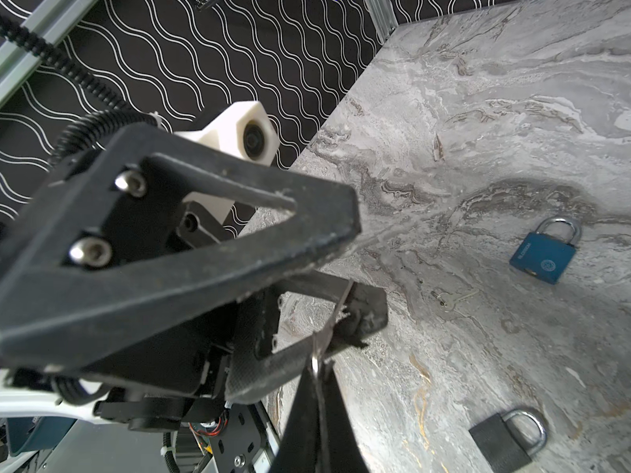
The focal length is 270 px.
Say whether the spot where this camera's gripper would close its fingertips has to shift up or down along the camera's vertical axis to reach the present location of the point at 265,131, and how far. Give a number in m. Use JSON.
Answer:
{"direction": "up", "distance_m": 0.110}

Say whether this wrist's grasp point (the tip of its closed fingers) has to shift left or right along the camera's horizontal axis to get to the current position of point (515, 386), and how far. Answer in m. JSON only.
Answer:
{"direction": "right", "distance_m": 0.169}

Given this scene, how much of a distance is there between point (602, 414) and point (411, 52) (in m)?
0.582

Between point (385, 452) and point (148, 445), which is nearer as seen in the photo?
point (385, 452)

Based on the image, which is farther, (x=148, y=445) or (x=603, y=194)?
(x=148, y=445)

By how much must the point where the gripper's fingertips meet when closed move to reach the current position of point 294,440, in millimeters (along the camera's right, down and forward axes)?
(-5, -4, -33)

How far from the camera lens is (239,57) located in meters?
0.508

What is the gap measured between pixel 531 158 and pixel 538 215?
72 millimetres

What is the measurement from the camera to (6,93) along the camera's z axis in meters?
0.340

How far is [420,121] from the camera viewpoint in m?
0.427

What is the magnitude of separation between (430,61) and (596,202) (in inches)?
14.39

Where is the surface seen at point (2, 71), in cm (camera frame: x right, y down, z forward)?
(-39.4, -19.6, 33.1)

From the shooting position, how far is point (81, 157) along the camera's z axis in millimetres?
93

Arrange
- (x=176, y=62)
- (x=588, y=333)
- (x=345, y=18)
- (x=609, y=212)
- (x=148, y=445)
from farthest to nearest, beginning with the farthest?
1. (x=345, y=18)
2. (x=176, y=62)
3. (x=148, y=445)
4. (x=609, y=212)
5. (x=588, y=333)

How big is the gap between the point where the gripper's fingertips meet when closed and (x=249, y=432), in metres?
0.303

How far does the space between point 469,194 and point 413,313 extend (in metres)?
0.154

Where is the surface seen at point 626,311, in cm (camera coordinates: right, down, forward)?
(24.6, 5.5, 20.8)

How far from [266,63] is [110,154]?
55.3 cm

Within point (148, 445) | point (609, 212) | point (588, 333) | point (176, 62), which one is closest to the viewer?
point (588, 333)

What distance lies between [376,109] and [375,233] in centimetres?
26.3

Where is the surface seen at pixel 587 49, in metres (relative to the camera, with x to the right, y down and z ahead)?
(0.341, -0.220, 0.324)

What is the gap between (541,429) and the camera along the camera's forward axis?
0.203 meters

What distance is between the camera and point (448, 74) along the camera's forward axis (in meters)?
0.441

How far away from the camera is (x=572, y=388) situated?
0.678ft

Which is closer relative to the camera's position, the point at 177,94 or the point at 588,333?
the point at 588,333

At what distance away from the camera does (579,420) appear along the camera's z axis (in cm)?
19.8

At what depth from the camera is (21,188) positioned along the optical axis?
0.399 metres
